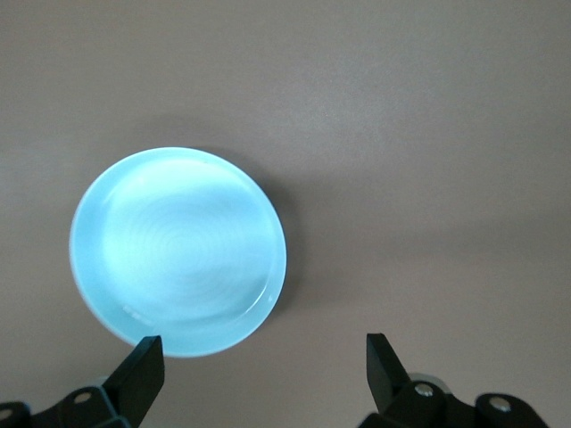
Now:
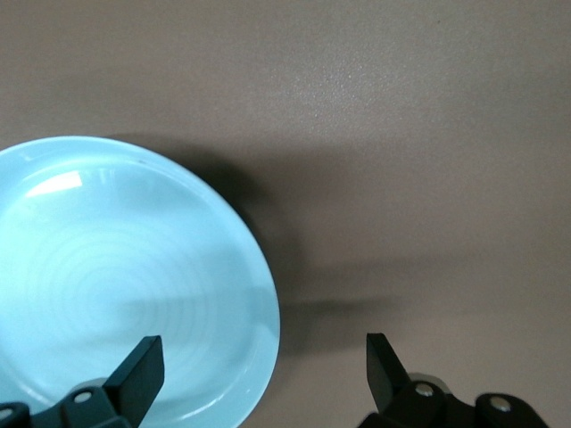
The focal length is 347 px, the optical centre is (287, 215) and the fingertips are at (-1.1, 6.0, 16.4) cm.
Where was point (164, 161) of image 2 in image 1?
[228, 165]
